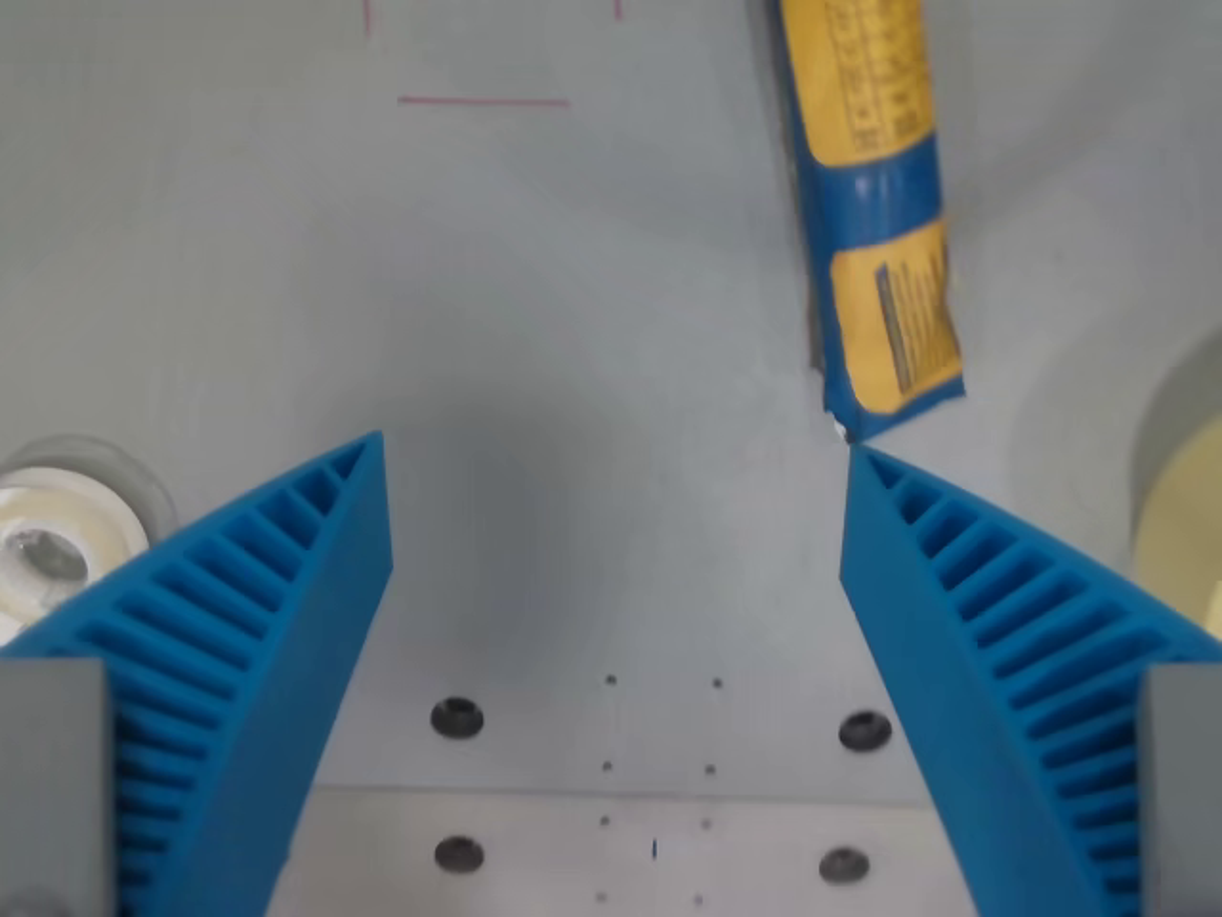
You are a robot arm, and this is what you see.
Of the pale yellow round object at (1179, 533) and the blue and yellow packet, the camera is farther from the pale yellow round object.
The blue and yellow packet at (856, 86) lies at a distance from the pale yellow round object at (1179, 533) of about 167 millimetres.
